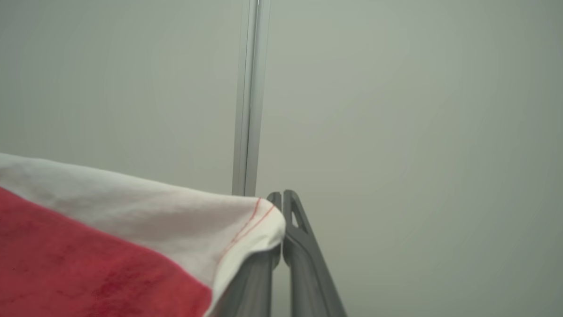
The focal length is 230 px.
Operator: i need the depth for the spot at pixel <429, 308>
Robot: 0.586 m
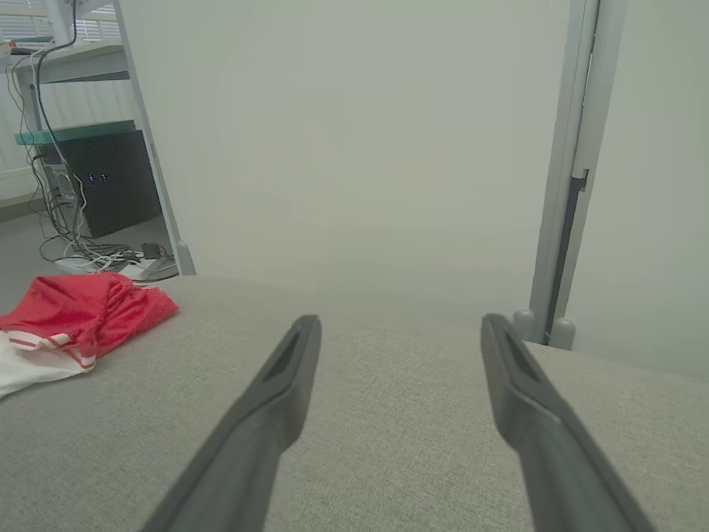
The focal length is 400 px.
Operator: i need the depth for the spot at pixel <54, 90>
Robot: 1.799 m
